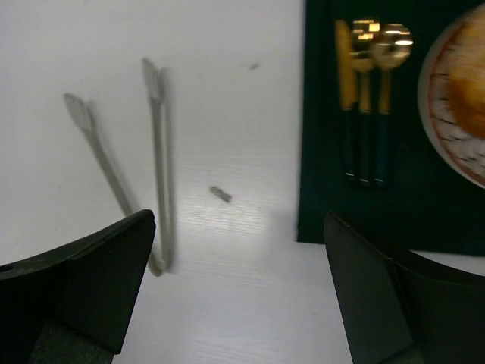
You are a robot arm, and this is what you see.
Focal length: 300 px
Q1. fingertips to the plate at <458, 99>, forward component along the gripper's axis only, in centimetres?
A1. 17.4

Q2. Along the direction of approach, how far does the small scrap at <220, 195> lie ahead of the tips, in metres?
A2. 0.136

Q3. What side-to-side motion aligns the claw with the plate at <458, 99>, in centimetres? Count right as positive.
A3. 21.6

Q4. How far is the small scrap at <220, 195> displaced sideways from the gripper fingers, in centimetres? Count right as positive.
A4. -2.9

